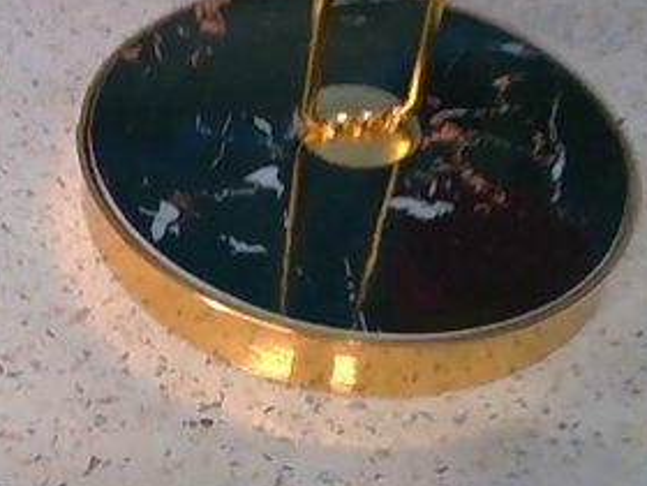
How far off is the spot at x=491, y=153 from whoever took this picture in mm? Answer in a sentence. It's about 256 millimetres away.
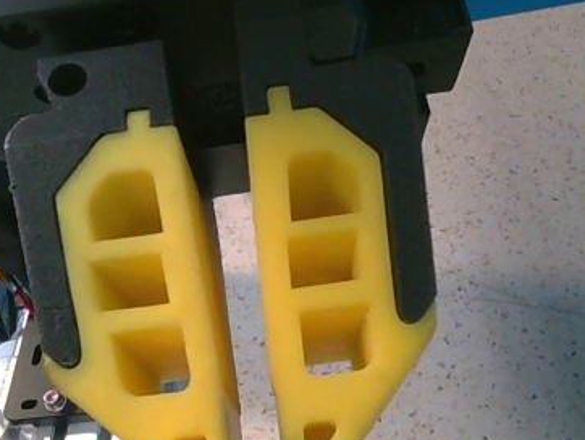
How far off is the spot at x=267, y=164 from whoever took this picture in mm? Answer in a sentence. It's about 96 millimetres away.
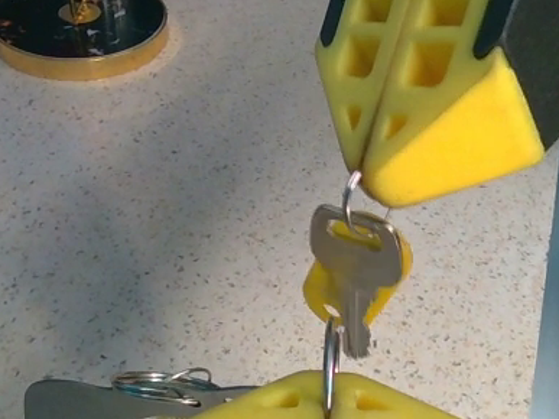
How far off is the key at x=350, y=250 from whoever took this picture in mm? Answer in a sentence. It's about 114 millimetres away.
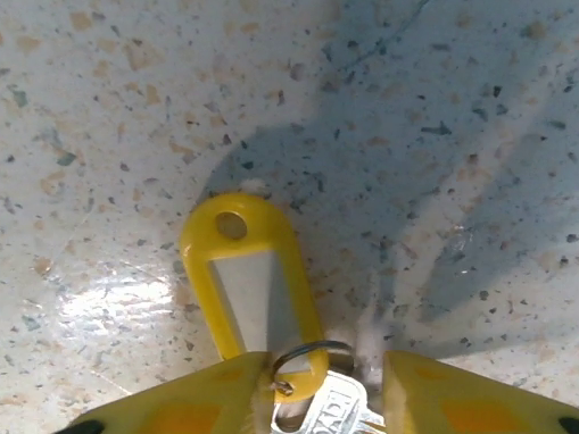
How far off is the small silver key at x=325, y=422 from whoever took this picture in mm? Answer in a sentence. It's about 103 millimetres away.
